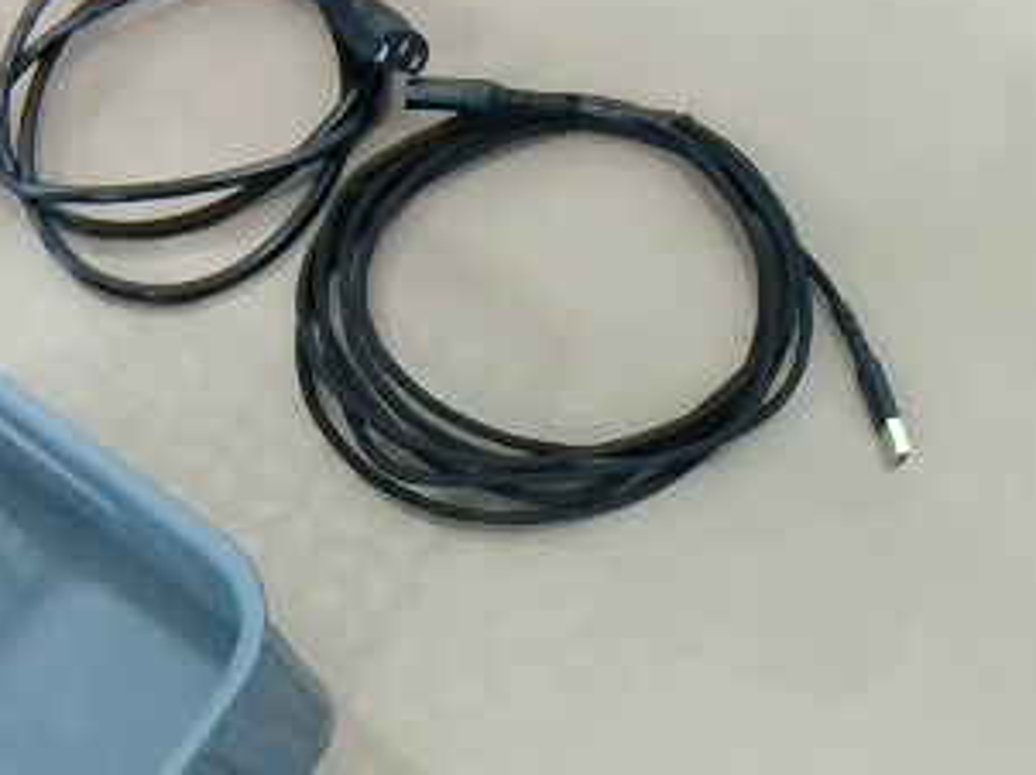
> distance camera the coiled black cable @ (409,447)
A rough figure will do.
The camera is 392 mm from the coiled black cable @ (409,447).
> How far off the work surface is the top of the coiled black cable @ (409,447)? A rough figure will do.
Its top is 18 mm up.
